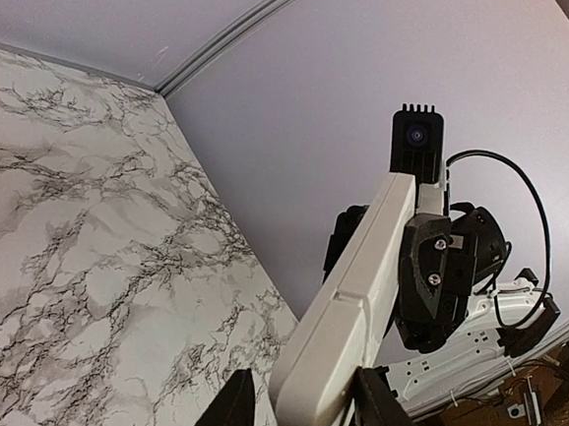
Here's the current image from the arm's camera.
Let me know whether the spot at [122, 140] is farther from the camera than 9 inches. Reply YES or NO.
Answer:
YES
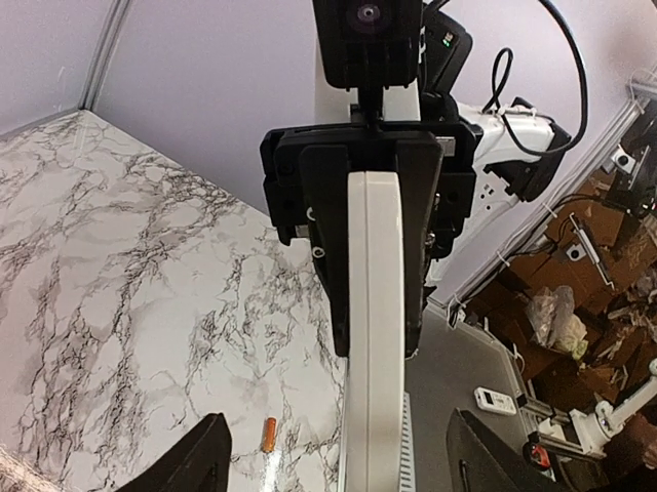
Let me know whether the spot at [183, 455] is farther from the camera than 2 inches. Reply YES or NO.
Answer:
YES
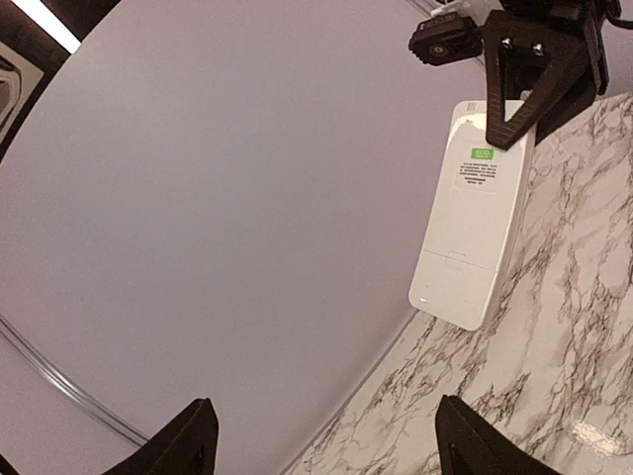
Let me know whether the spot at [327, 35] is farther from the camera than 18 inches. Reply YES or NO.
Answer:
YES
